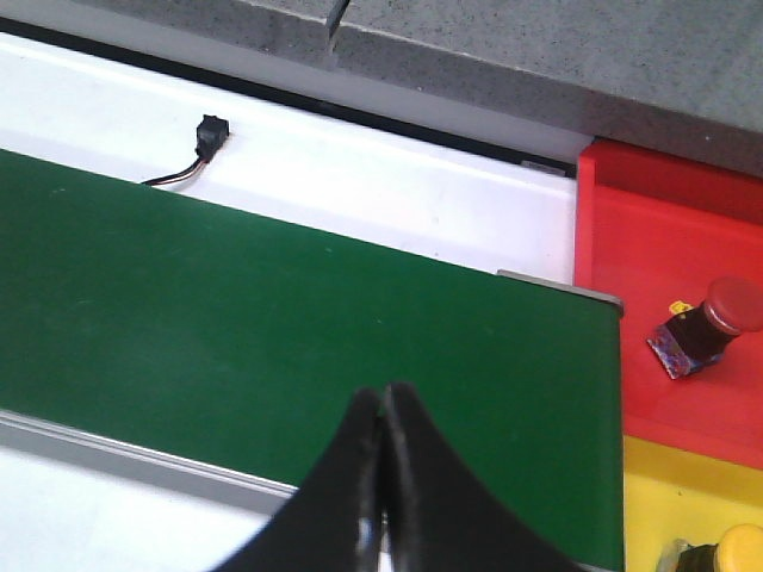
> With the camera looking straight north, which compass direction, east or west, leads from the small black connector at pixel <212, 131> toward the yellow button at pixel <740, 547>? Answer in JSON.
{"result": "east"}
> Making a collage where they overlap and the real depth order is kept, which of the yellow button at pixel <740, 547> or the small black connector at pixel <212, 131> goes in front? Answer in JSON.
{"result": "the yellow button"}
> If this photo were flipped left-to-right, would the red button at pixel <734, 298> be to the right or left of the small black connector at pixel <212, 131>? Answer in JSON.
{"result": "left"}
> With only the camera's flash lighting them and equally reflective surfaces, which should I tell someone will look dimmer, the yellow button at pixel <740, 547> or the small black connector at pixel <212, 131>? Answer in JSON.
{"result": "the small black connector"}
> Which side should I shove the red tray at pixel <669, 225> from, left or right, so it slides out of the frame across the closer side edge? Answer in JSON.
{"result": "left"}
